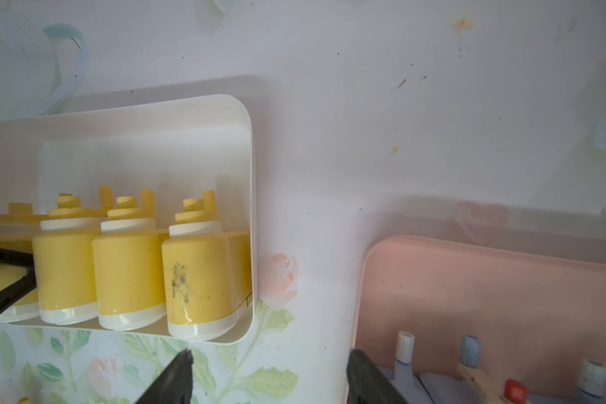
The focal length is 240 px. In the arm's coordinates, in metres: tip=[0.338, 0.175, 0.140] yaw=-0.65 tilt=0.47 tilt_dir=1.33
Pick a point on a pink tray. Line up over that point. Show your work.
Pink tray: at (538, 306)
Spot straight below the gripper: (299, 276)
Gap right in the image ≈ 0.186 m
Gap up in the image ≈ -0.012 m
Image right, in the arm's axes = (cos(yaw), sin(yaw)) = (cos(-0.65), sin(-0.65)) = (0.796, -0.605)
Image up, in the arm's axes = (-sin(yaw), cos(yaw)) = (0.605, 0.796)
Move = gap right × image right + gap up × image up = 0.186 × (0.796, -0.605) + (-0.012) × (0.605, 0.796) = (0.141, -0.122) m
Goal = tip + move = (0.338, 0.175) + (0.141, -0.122) = (0.479, 0.053) m
Distance to move = √(0.141² + (-0.122)²) = 0.186 m
Lined up before the move (within 0.02 m)? 0.186 ≥ 0.02, so no
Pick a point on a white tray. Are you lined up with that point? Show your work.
White tray: at (175, 147)
Spot straight below the gripper: (299, 276)
Gap right in the image ≈ -0.125 m
Gap up in the image ≈ 0.115 m
Image right, in the arm's axes = (cos(yaw), sin(yaw)) = (cos(-0.65), sin(-0.65)) = (0.796, -0.605)
Image up, in the arm's axes = (-sin(yaw), cos(yaw)) = (0.605, 0.796)
Move = gap right × image right + gap up × image up = -0.125 × (0.796, -0.605) + 0.115 × (0.605, 0.796) = (-0.030, 0.167) m
Goal = tip + move = (0.338, 0.175) + (-0.030, 0.167) = (0.308, 0.342) m
Distance to move = √((-0.030)² + 0.167²) = 0.170 m
Lined up (within 0.02 m)? 0.170 ≥ 0.02, so no
